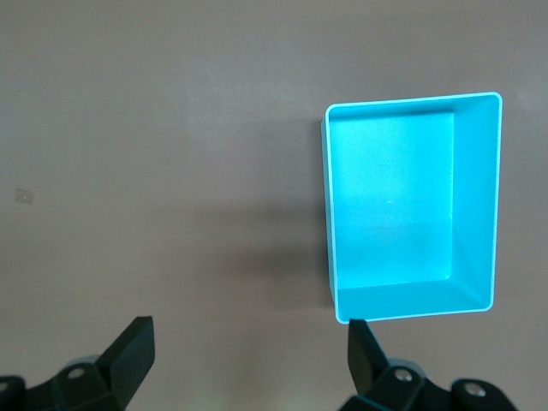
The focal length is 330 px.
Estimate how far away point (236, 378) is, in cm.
62.1
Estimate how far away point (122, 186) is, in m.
0.552
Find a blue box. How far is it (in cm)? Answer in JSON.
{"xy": [412, 164], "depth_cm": 55.6}
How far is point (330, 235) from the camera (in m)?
0.502
